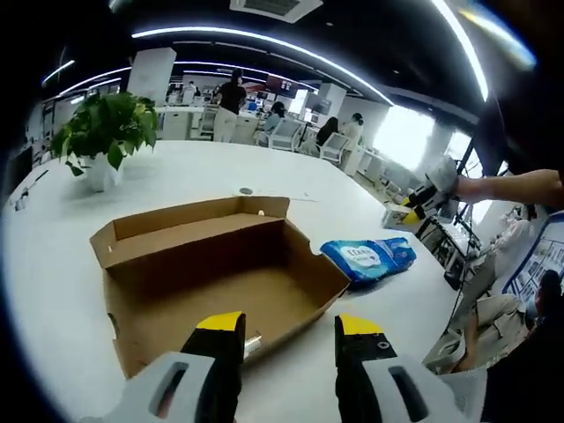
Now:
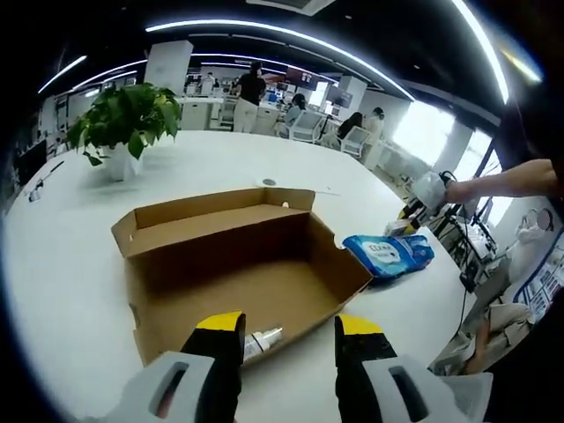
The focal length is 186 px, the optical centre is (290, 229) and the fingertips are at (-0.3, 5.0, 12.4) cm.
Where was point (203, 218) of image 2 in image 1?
[180, 227]
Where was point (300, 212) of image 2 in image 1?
[275, 220]
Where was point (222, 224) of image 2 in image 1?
[199, 233]
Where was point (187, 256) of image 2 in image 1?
[164, 265]
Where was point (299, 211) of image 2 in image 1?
[274, 218]
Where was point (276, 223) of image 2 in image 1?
[251, 231]
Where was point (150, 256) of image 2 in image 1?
[128, 267]
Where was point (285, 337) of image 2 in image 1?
[264, 344]
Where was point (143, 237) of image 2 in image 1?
[122, 248]
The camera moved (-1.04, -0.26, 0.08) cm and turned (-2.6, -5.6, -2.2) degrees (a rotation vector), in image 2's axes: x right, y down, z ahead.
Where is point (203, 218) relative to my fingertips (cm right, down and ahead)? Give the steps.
Same point in image 1: (180, 227)
Lens distortion: too large to triangulate
Estimated depth ≈ 31.0 cm
Right of the camera ≈ -15.8 cm
Down from the camera ≈ -2.1 cm
Offset = (right, down, depth) - fingertips = (-15.8, -2.1, 31.0) - (-0.3, 5.0, 12.4) = (-15.5, -7.1, 18.6) cm
Between the fingers? no
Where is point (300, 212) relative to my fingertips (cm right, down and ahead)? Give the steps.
Same point in image 1: (275, 220)
Lens distortion: small
Corrected for the turn = (275, 220) rotated by (2.6, 5.6, 2.2) degrees = (294, 211)
Parallax in x = 294 - 300 = -6 px, too small to triangulate
Estimated depth ≈ 30.7 cm
Right of the camera = (x - centre x) × depth / focal length = (300 - 290) × 30.7 / 186 = 1.7 cm
Down from the camera = (y - centre y) × depth / focal length = (212 - 229) × 30.7 / 186 = -2.8 cm
Offset = (right, down, depth) - fingertips = (1.7, -2.8, 30.7) - (-0.3, 5.0, 12.4) = (2.0, -7.8, 18.3) cm
Between the fingers? no
